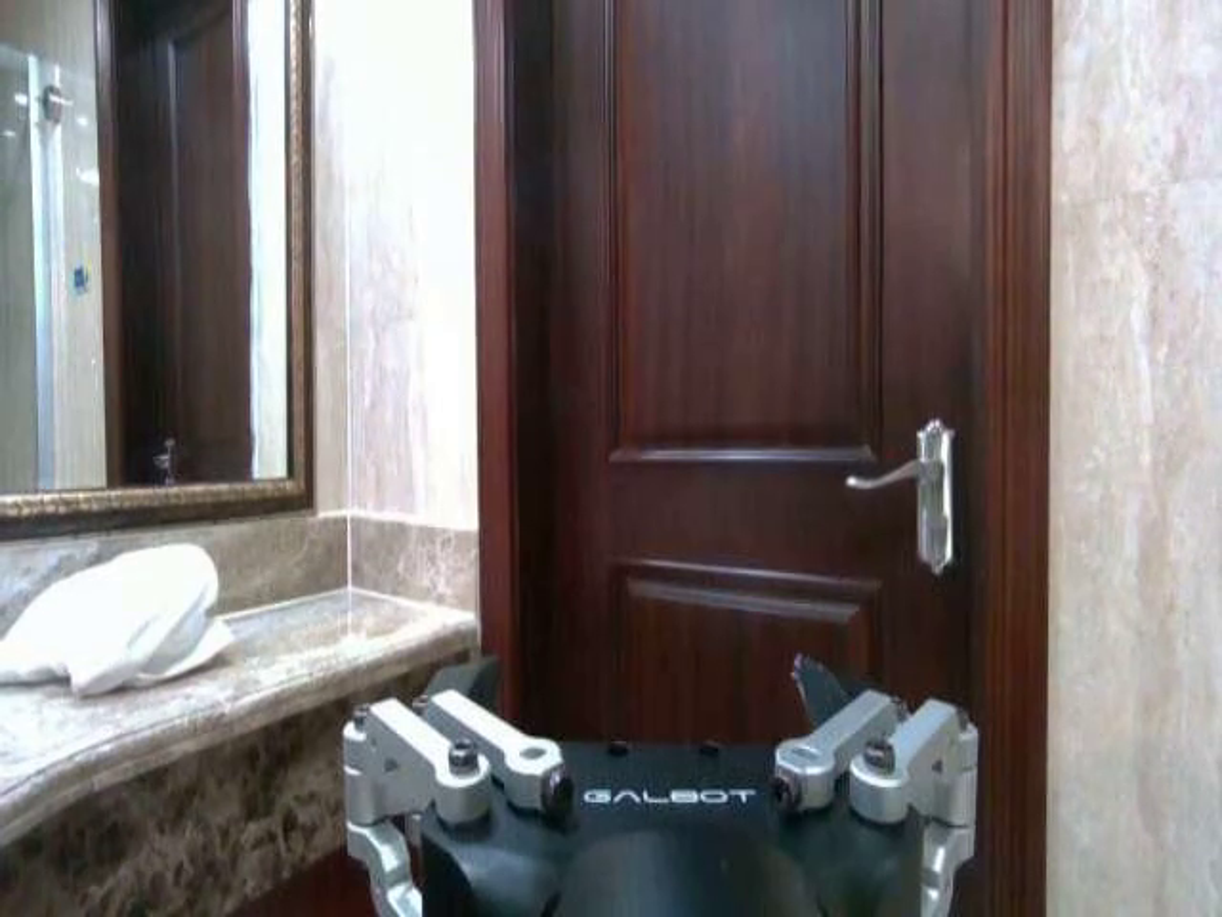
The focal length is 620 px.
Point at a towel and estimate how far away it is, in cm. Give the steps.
Location: (123, 618)
Endpoints: (93, 568), (124, 686)
Apparent size = sqrt((124 - 93)**2 + (686 - 568)**2) = 122 px
Physical size ~ 15.6 cm
Distance = focal length * physical size / apparent size = 620 * 15.6 / 122 = 79.3 cm
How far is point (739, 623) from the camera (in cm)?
92.6
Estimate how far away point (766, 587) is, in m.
0.902
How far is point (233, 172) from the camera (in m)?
1.557
